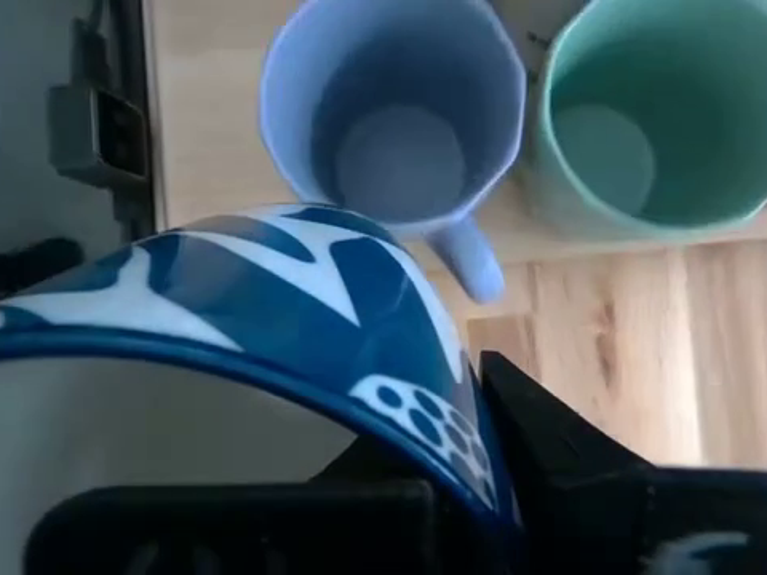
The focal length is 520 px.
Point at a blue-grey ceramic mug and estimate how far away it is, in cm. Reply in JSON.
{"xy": [392, 88], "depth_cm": 24.2}
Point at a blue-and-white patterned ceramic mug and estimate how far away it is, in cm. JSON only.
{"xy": [221, 366], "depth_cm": 5.4}
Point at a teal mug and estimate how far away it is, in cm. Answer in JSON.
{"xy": [676, 111], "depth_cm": 22.2}
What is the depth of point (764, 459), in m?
0.304
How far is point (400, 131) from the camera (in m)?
0.259
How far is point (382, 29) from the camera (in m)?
0.195
